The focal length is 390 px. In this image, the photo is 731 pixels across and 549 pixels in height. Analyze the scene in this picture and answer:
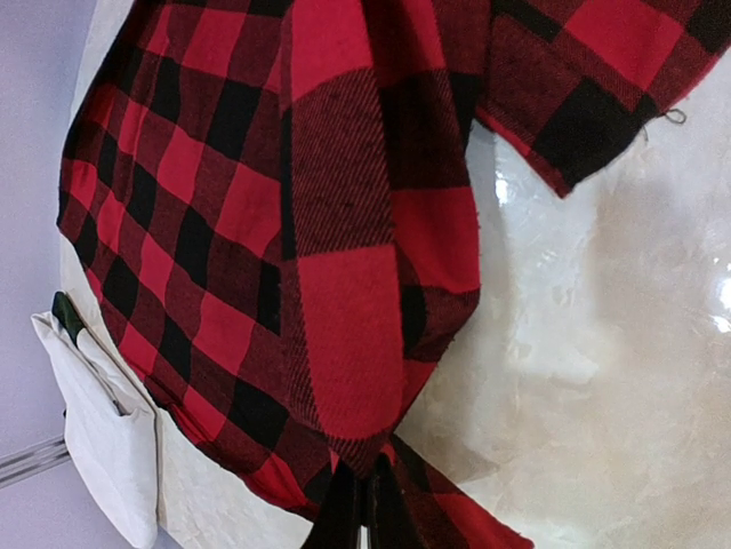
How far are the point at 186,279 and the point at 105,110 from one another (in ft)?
0.619

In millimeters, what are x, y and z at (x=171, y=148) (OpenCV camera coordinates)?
(-125, -79, 226)

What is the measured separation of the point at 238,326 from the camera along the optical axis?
0.694 feet

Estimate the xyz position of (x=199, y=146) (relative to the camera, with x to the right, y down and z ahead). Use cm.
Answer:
(-9.8, -7.3, 21.2)

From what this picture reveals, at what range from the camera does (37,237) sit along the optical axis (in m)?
0.364

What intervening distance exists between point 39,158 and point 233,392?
0.383m

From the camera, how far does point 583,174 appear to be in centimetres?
12.2

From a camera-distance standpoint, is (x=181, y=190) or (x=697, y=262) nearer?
(x=697, y=262)

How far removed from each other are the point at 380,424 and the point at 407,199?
0.077 metres

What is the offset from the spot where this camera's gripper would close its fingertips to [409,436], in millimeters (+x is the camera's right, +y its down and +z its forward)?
(23, 29, 84)

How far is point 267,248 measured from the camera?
7.59 inches

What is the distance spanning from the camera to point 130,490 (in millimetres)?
299

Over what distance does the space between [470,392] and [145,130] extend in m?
0.268

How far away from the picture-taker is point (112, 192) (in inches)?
10.79

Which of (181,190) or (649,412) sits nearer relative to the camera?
(649,412)

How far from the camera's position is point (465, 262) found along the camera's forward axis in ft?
0.436

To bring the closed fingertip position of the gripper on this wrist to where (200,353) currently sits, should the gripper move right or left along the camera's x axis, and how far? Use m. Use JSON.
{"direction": "left", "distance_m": 0.105}

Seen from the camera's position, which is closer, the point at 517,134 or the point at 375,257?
the point at 375,257

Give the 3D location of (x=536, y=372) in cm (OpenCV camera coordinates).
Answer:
(7.1, 4.2, 14.5)

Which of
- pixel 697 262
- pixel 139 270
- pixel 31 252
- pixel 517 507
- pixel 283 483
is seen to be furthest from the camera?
pixel 31 252

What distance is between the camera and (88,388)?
29.1 centimetres

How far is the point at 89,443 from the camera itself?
34.0 centimetres

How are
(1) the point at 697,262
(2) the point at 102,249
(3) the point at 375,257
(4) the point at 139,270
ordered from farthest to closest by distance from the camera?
(2) the point at 102,249
(4) the point at 139,270
(1) the point at 697,262
(3) the point at 375,257

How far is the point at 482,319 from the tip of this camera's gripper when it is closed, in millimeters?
84

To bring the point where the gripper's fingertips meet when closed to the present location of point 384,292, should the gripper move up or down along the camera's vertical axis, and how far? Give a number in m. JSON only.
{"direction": "up", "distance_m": 0.048}

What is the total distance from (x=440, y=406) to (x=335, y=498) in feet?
0.350

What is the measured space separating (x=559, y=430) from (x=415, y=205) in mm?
113
